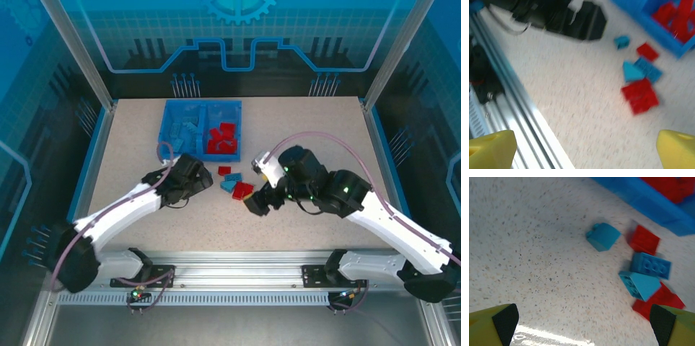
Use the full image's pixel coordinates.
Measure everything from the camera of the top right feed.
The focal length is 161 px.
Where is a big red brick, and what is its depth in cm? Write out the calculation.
Position in the image: (640, 94)
Edges: (633, 82), (647, 110)
Span in the image = sqrt((647 - 633)^2 + (110 - 82)^2) = 31 px
Real span: about 6.8 cm
Distance from the camera = focal length * real span / span in the image = 161 * 6.8 / 31 = 35.3 cm
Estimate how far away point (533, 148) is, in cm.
36.5
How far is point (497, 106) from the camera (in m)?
0.417
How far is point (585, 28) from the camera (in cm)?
24.0
